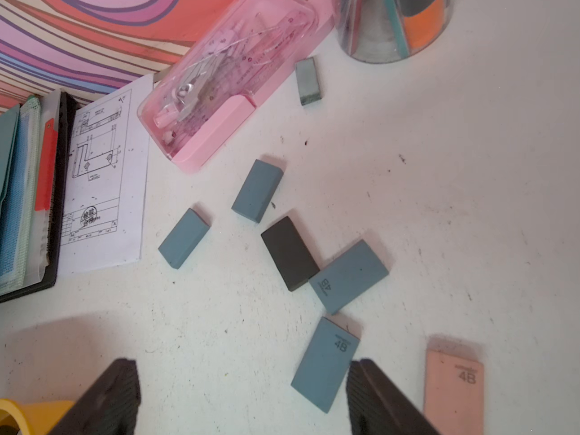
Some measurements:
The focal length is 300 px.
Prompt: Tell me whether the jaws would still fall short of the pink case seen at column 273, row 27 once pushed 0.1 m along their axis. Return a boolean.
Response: true

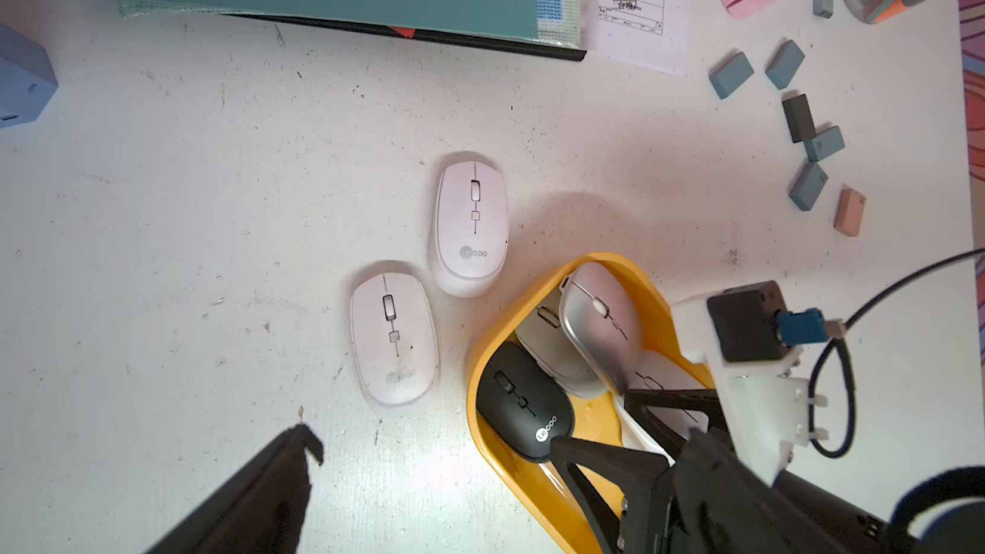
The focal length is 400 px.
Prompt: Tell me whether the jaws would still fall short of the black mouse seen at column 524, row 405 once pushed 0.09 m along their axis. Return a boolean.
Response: true

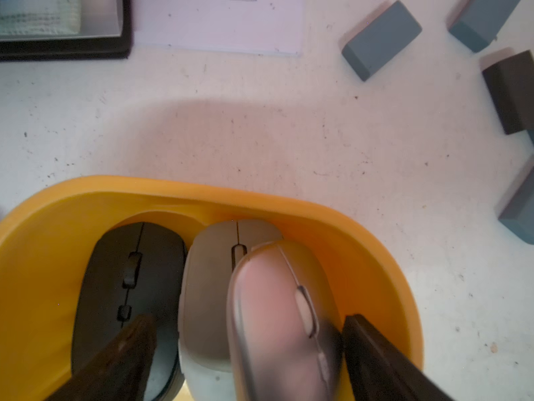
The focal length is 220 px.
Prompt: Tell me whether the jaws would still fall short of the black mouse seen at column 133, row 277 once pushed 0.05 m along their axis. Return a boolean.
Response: false

